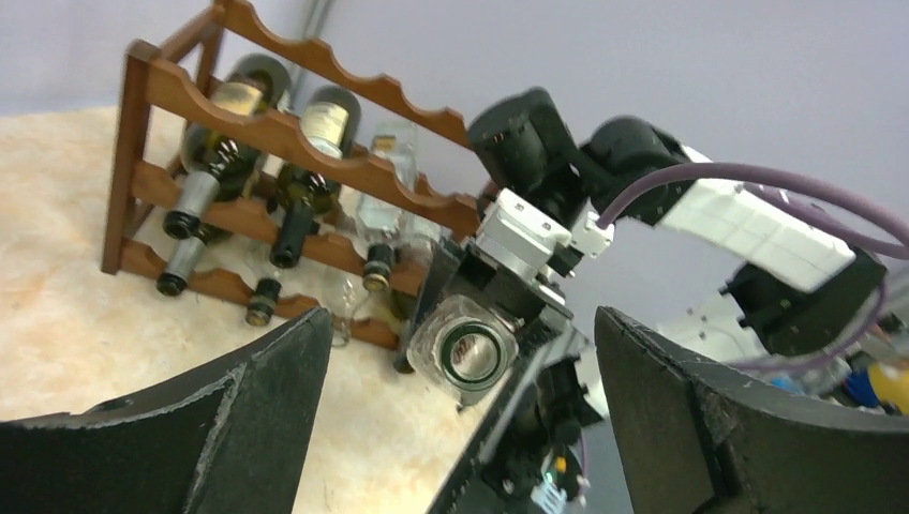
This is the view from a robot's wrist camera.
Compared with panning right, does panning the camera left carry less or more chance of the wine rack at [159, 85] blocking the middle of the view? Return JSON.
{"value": "more"}

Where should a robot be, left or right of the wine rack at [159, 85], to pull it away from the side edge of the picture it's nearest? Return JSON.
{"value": "right"}

